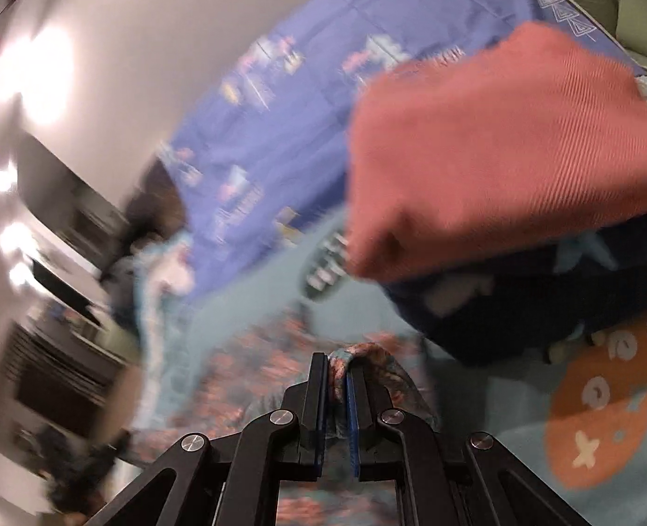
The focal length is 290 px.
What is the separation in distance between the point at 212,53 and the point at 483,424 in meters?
1.323

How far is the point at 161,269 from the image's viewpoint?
3.542 ft

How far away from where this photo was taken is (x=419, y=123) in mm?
130

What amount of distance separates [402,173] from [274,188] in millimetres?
615

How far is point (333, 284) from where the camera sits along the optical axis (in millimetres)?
297

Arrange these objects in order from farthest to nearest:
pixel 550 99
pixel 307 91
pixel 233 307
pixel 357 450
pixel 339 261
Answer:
pixel 307 91, pixel 233 307, pixel 339 261, pixel 550 99, pixel 357 450

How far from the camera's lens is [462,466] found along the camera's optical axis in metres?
0.056

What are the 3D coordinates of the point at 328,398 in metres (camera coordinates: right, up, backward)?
(0.001, -0.049, -0.096)

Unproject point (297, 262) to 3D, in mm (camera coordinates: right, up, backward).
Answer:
(-35, 1, -379)

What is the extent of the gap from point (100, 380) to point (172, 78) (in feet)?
14.220

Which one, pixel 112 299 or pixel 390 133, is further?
pixel 112 299

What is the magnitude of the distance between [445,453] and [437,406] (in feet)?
0.338

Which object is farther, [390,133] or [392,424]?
[390,133]

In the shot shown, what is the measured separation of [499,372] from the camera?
138 mm

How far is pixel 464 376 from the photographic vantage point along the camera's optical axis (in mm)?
152

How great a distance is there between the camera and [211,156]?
0.997 metres

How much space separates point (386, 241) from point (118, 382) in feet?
15.495

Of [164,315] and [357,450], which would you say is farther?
[164,315]

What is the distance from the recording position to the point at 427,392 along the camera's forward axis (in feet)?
0.521

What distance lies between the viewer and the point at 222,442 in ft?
0.228

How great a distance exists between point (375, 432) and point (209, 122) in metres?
1.181

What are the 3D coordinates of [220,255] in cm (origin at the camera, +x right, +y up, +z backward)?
(-30.1, 2.7, -81.2)

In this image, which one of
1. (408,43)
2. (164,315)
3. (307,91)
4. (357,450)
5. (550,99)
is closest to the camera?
(357,450)
